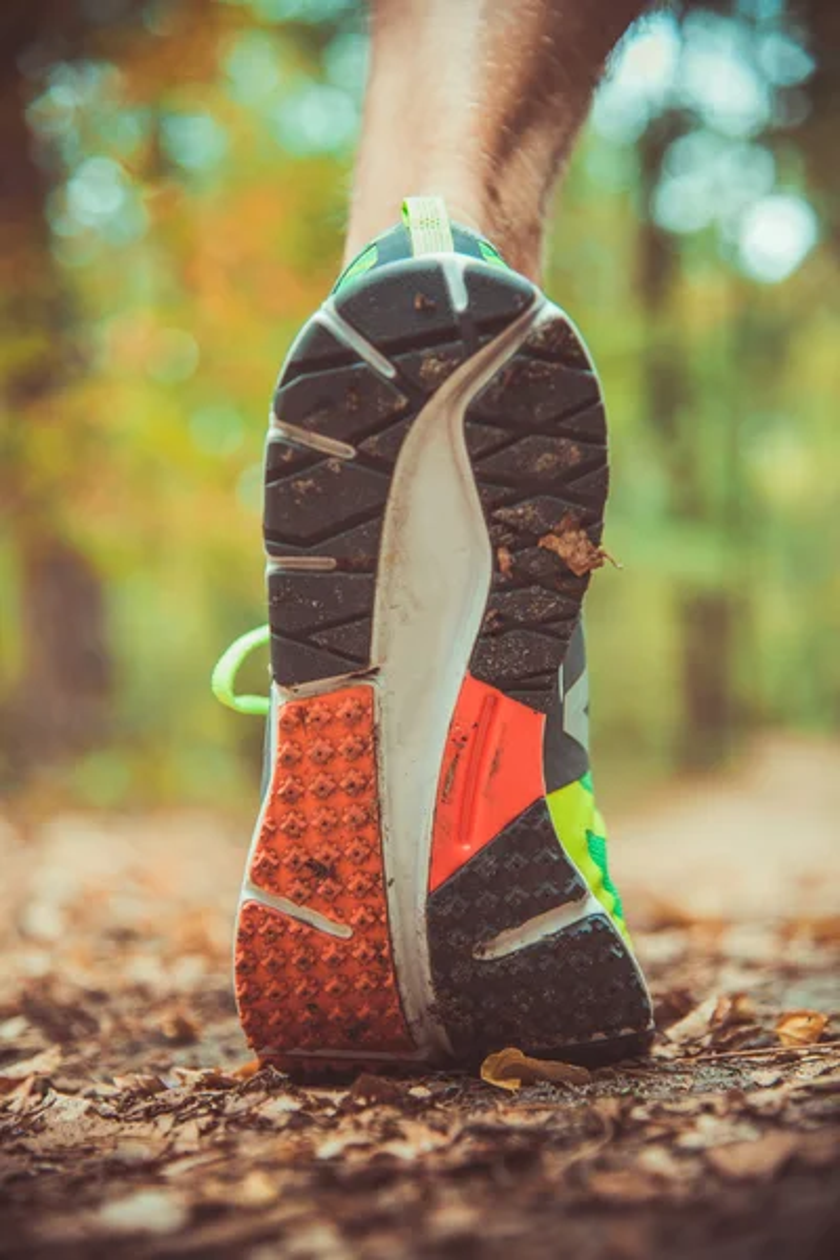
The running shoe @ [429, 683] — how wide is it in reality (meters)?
Somewhere near 0.097 meters.

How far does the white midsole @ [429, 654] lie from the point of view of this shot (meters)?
Roughly 0.456 meters.

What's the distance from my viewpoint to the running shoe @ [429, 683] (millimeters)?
I'd say 456 millimeters.

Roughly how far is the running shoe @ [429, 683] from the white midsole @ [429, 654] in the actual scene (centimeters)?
It comes to 0.8 centimeters.

